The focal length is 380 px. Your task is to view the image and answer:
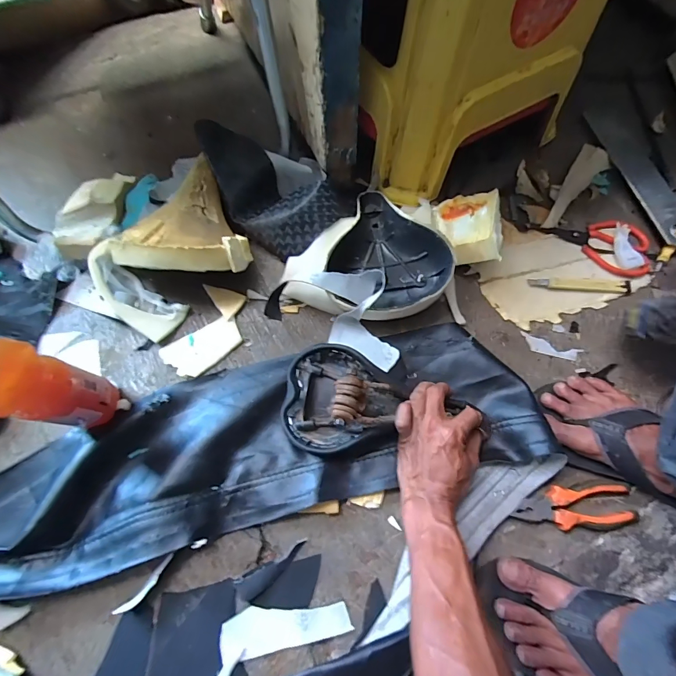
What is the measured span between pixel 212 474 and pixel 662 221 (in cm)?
79.4

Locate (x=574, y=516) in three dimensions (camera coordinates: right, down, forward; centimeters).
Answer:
(29.0, 21.8, 46.4)

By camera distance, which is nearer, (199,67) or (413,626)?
(413,626)

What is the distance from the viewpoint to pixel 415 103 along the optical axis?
1.605 feet

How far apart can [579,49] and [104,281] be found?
0.735 meters

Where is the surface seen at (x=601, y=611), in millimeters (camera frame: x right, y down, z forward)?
(272, 283, 391)

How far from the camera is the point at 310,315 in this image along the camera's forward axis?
56.2cm

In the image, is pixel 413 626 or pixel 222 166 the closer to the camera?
pixel 413 626

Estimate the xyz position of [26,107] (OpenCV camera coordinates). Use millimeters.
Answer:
(-559, -413, 679)

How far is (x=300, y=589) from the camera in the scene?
0.440m

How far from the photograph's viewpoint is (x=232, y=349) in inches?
21.02

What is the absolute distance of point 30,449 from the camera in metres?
0.477

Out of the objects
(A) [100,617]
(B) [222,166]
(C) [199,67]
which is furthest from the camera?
(C) [199,67]

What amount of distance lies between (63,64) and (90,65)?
0.216 feet

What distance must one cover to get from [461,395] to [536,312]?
184mm

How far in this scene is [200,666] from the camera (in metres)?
0.412

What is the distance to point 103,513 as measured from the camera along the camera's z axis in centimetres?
45.2

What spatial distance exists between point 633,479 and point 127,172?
2.880ft

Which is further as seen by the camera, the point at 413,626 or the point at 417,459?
the point at 417,459

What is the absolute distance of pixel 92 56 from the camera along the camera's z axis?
73.3 centimetres

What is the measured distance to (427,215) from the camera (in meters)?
0.583

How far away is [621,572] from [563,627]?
0.121 m

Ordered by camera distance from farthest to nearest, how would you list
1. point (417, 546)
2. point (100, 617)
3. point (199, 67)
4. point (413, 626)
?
1. point (199, 67)
2. point (100, 617)
3. point (417, 546)
4. point (413, 626)
